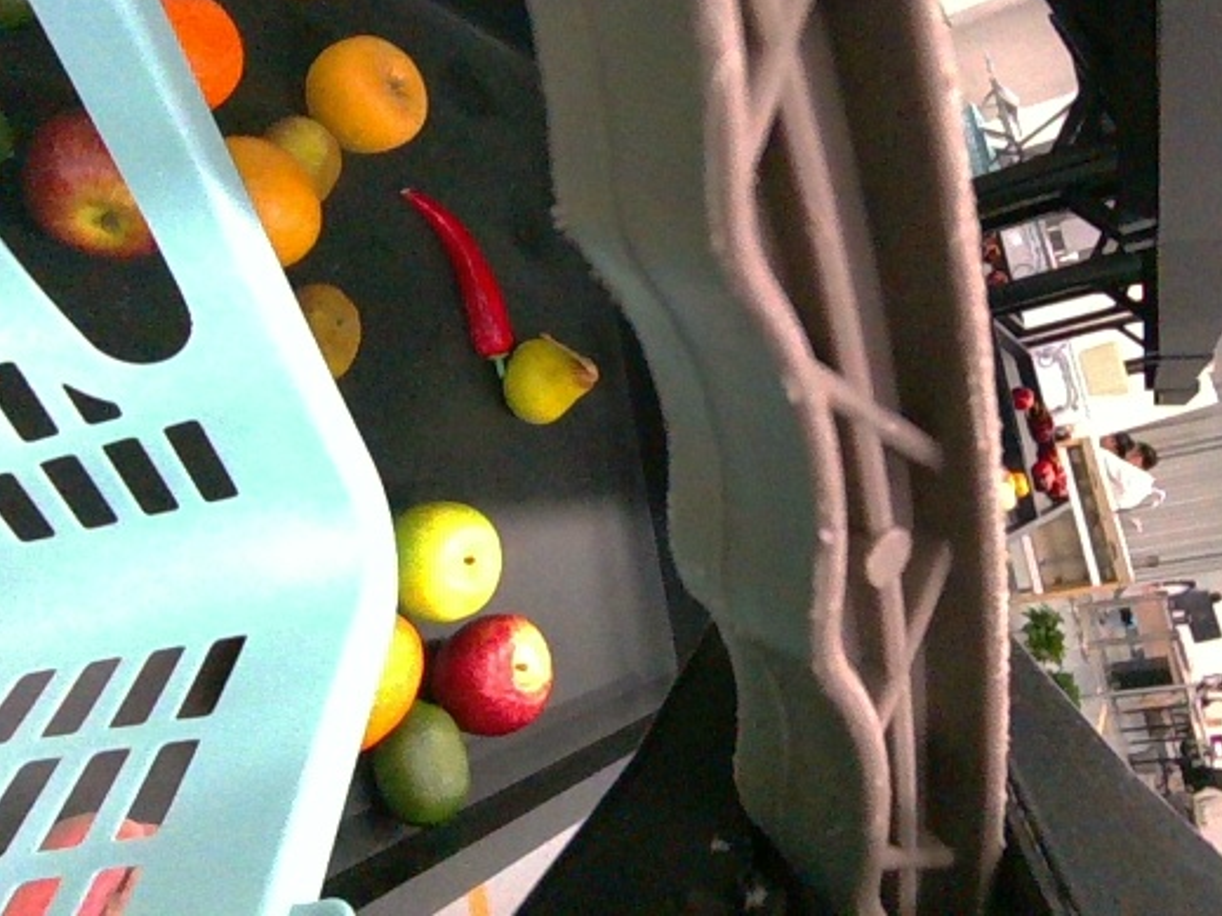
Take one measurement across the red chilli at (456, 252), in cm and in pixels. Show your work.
True span ≈ 13.4 cm
Endpoints: (430, 197), (503, 353)
Apparent span = √((503 - 430)² + (353 - 197)²) = 172 px
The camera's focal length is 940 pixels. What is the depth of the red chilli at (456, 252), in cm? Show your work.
Distance from the camera = focal length · true span / apparent span = 940 · 13.4 / 172 = 73.2 cm
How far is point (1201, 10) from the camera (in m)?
0.392
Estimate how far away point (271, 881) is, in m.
0.181
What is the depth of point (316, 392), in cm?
22.8
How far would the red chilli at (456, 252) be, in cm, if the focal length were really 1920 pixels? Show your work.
Distance from the camera = focal length · true span / apparent span = 1920 · 13.4 / 172 = 149.6 cm
